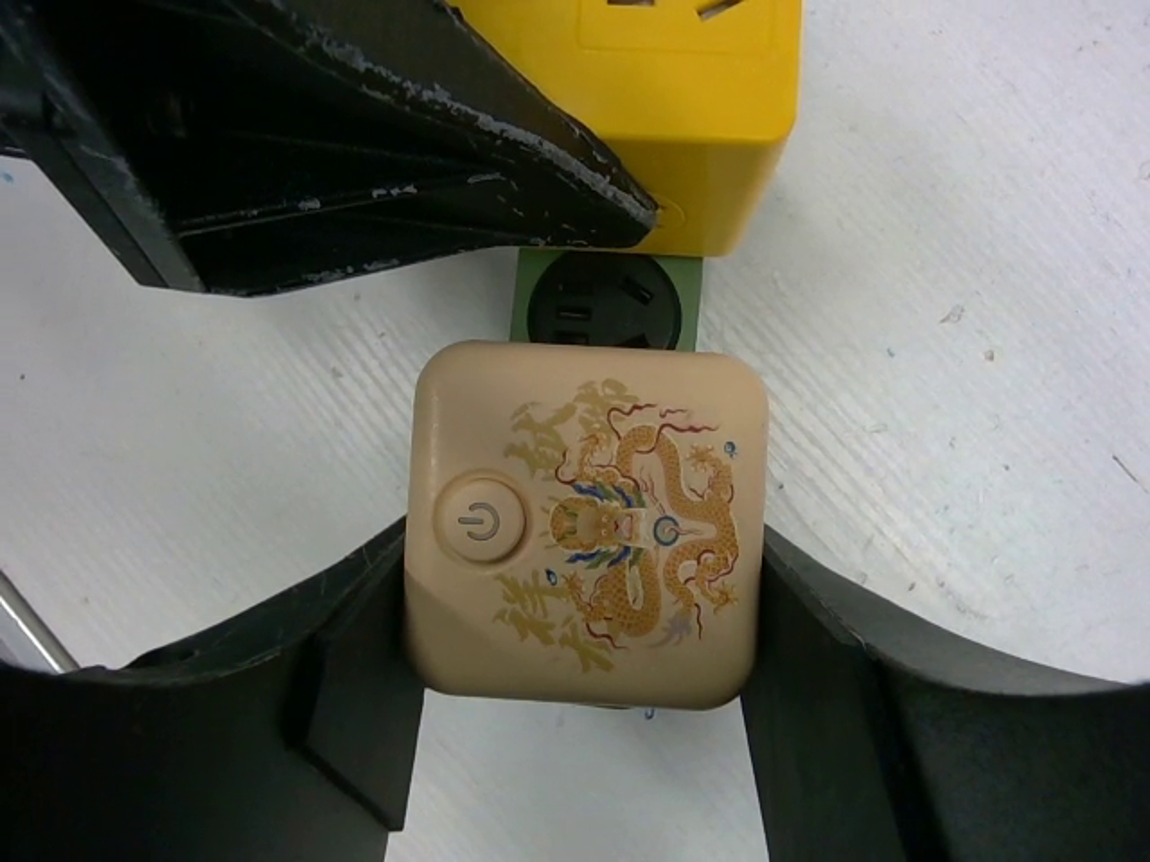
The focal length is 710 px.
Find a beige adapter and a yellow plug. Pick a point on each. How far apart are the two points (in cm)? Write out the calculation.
Beige adapter: pixel (588, 480), depth ~ 11.1 cm
Yellow plug: pixel (685, 85), depth ~ 11.2 cm
Gap across the image ~ 6.5 cm
Depth gap = 11.2 - 11.1 = 0.1 cm
Distance = sqrt(gap across the image**2 + depth gap**2) = sqrt(6.5**2 + 0.1**2) = 6.5 cm
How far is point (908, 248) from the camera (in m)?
0.199
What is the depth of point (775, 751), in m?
0.108
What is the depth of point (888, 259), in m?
0.200
